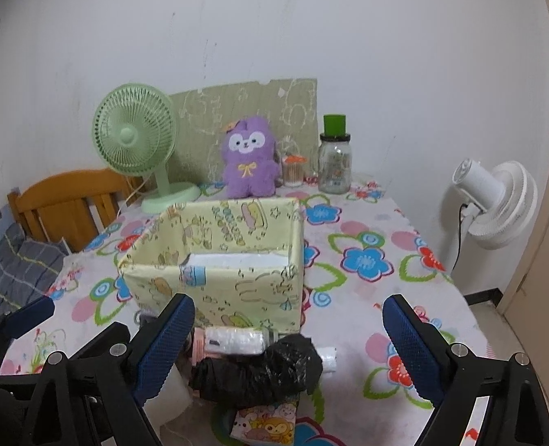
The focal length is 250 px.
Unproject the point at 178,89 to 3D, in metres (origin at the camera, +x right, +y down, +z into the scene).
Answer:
(-0.276, -0.380, 0.608)

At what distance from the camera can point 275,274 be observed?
21.3 cm

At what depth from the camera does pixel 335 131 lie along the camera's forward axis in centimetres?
52.5

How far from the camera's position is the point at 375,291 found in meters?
0.30

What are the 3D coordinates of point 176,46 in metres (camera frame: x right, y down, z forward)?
(-0.285, -0.497, 0.540)

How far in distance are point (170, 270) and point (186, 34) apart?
661mm

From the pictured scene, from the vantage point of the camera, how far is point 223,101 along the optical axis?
62.6 centimetres

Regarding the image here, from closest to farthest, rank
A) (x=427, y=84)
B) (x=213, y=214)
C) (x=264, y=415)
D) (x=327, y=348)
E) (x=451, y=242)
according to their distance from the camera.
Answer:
1. (x=264, y=415)
2. (x=327, y=348)
3. (x=213, y=214)
4. (x=427, y=84)
5. (x=451, y=242)

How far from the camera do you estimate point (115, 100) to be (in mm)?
416

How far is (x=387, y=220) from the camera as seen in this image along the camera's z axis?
458 mm

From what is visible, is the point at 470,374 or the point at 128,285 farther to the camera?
the point at 128,285

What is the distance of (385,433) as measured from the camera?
144mm

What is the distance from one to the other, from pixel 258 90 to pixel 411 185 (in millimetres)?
543

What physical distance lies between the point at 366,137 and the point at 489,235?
0.45m

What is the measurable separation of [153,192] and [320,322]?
596 millimetres

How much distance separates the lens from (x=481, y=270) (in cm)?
88.4

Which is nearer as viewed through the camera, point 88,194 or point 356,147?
point 356,147

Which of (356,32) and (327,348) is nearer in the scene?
(327,348)

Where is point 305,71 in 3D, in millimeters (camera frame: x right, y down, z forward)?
(76, -404, 577)

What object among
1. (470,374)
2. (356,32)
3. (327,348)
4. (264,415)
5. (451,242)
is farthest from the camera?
(451,242)

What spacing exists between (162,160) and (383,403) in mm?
585

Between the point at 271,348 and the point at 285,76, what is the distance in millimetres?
637

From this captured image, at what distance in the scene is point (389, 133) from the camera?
0.64 metres
